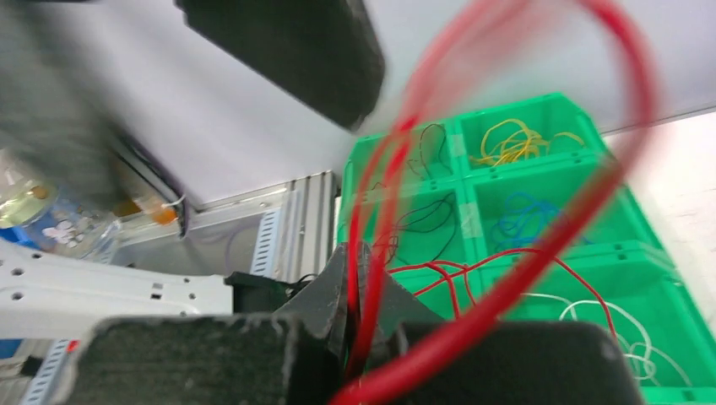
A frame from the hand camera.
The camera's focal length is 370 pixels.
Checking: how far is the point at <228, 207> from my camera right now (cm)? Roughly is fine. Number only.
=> 69
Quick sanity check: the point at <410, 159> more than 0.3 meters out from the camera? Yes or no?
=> yes
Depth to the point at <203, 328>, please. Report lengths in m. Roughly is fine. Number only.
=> 0.03
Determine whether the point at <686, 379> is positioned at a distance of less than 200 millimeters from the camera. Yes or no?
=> no
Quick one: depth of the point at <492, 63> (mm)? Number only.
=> 499
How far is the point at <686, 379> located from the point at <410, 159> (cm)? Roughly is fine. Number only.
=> 38
